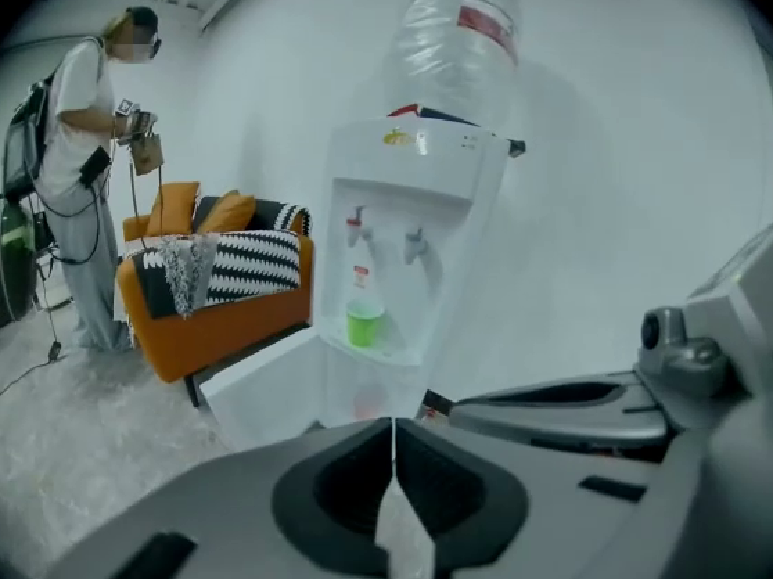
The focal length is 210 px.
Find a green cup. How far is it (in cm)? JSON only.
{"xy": [365, 316], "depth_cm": 35.4}
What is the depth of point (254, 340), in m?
0.736
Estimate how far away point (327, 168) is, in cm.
32.1
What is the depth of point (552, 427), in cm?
6.0
